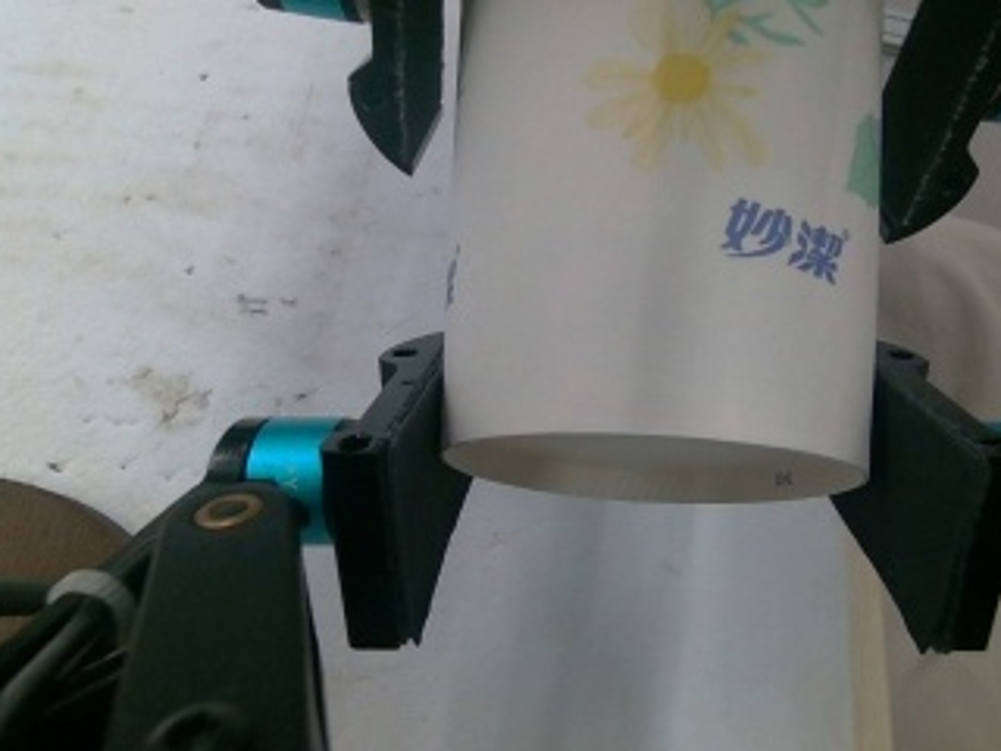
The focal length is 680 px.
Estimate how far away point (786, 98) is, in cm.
6.5
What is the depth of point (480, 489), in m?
0.17
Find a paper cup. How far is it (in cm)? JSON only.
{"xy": [661, 317], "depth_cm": 6.1}
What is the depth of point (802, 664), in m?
0.16
